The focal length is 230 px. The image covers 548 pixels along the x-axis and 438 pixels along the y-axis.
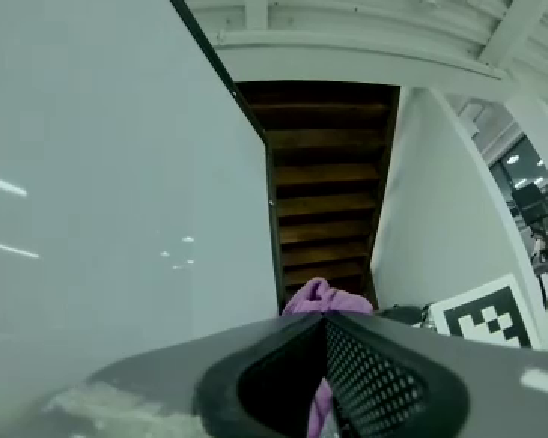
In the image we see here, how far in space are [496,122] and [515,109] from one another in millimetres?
5542

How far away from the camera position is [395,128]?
1.438m

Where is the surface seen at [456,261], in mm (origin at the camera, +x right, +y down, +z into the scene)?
(1071, 279, 1096)

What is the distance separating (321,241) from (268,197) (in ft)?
5.989

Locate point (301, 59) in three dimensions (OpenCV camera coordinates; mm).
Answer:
(119, -825, 1014)

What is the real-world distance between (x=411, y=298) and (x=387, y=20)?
200.7 centimetres

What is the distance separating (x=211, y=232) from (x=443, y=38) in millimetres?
1847

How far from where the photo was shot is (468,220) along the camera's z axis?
0.982 metres

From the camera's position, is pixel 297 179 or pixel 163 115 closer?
pixel 163 115

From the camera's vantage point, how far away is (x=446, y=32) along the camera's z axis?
937mm

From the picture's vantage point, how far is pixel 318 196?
182.5 cm

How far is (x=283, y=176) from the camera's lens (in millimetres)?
1656

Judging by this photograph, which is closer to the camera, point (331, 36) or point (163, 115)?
point (163, 115)

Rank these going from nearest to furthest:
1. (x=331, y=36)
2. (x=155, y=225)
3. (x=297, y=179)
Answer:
1. (x=155, y=225)
2. (x=331, y=36)
3. (x=297, y=179)

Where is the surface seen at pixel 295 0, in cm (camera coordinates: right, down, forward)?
(6.6, -114.5, 89.9)

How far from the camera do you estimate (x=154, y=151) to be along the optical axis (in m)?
0.111

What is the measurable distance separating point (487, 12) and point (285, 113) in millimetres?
1574

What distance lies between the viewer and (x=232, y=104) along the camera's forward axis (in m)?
0.216

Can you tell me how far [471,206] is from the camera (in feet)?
3.134

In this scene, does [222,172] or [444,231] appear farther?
[444,231]

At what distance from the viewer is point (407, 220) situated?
1.601 meters

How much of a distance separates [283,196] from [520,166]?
24.498ft

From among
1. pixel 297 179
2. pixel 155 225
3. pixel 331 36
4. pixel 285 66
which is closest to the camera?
pixel 155 225
